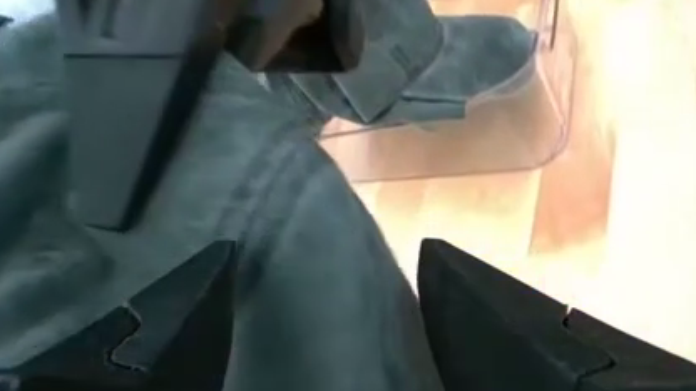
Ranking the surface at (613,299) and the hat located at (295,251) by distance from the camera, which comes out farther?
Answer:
the surface at (613,299)
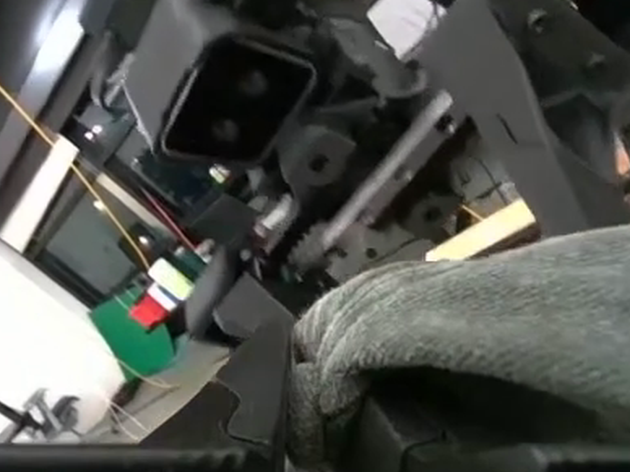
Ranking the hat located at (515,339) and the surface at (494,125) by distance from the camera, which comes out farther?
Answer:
the surface at (494,125)
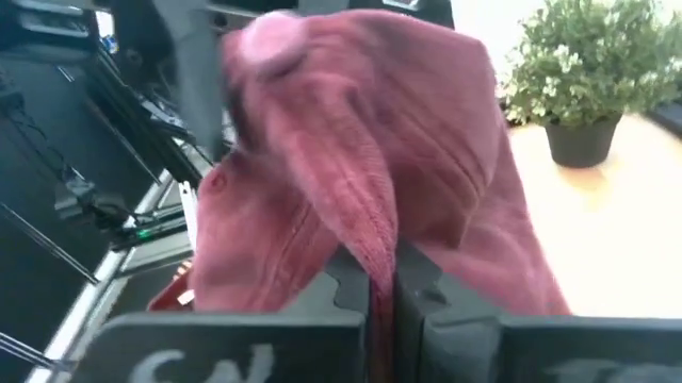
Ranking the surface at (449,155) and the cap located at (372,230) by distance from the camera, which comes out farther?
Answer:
the surface at (449,155)
